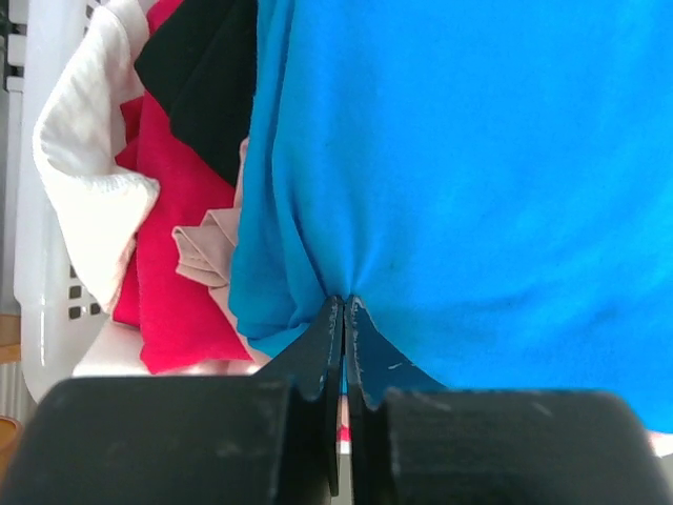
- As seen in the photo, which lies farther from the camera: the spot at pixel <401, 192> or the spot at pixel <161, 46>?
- The spot at pixel <161, 46>.
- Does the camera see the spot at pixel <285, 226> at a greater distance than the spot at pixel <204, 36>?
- No.
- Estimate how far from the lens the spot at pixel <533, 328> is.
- 6.0 inches.
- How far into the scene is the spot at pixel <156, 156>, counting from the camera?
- 7.5 inches.
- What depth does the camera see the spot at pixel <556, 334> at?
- 6.0 inches.
